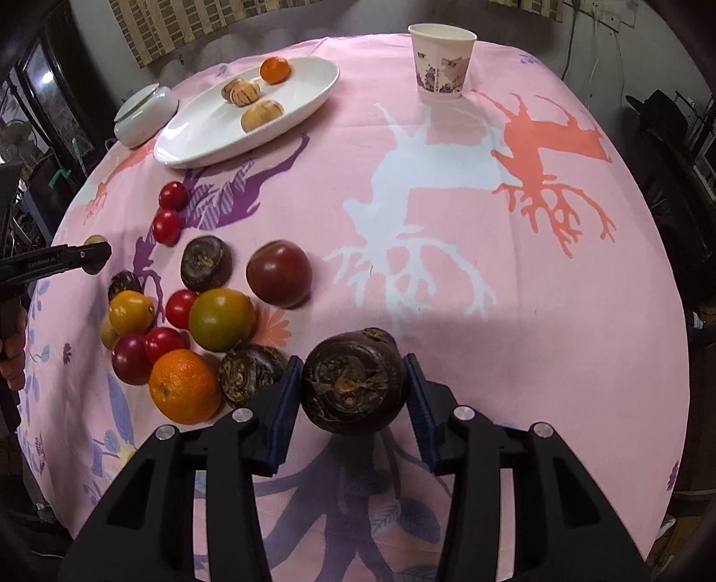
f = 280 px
sensor-to-spot at <426, 240> distance	7 inches
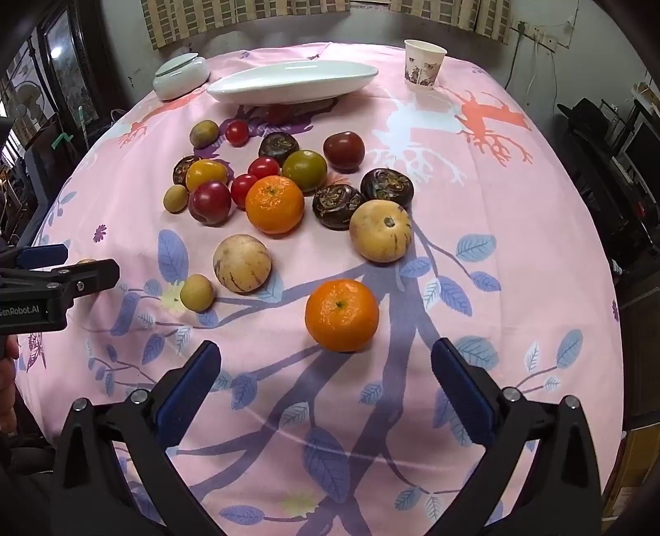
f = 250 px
sensor-to-spot at <182, 228> distance	8 inches
